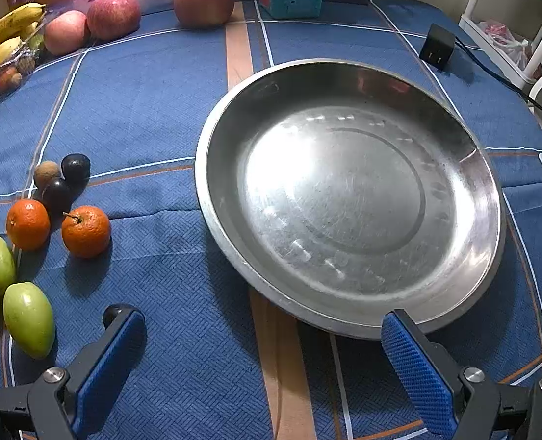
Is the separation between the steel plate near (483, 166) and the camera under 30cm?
yes
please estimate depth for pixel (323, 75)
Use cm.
24.6cm
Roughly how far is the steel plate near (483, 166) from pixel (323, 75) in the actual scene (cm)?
16.0cm
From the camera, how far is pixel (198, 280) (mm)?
184mm
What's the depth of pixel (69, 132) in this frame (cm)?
23.9cm
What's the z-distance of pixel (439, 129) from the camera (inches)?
9.2in
